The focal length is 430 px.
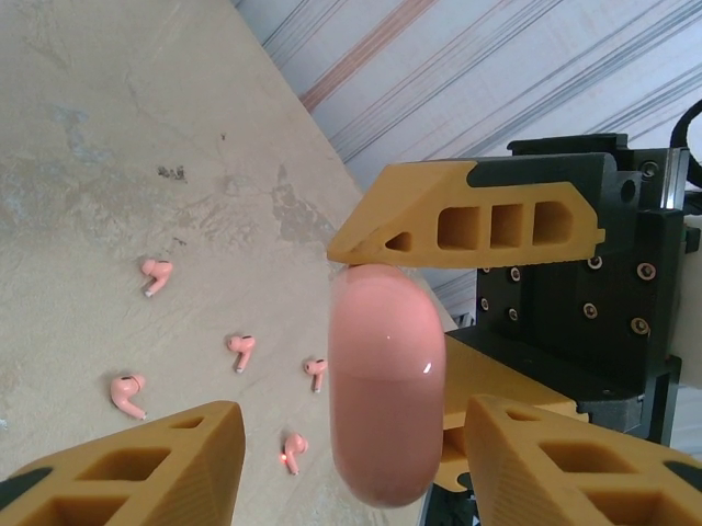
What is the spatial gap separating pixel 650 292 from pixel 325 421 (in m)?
0.348

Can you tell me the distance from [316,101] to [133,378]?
567mm

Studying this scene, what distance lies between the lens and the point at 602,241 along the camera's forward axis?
4.24 inches

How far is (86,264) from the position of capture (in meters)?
0.306

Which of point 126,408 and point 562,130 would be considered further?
point 562,130

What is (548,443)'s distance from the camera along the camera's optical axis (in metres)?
0.069

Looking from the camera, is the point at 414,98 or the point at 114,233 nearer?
the point at 114,233

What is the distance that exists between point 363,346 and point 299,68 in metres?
0.724

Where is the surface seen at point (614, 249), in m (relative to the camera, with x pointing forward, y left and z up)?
(0.111, -0.070, 0.003)

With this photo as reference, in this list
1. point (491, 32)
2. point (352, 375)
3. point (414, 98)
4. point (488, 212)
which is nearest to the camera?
point (352, 375)

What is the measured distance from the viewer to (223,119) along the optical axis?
1.633 ft

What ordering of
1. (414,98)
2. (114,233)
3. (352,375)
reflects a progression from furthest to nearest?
(414,98), (114,233), (352,375)

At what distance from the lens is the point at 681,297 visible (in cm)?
13.2

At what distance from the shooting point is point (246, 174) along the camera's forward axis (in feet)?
1.593

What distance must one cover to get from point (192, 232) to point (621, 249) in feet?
1.158

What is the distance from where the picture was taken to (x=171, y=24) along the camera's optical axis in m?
0.503

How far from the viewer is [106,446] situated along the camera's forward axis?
0.229 ft

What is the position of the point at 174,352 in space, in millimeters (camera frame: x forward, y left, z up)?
(328, 132, -71)

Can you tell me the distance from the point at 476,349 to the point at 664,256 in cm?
6.5

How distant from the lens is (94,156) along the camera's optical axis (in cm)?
34.9

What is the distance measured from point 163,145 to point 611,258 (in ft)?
1.310

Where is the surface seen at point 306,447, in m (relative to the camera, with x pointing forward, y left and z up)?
(0.375, 0.035, -0.165)

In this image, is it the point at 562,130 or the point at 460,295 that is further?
the point at 460,295
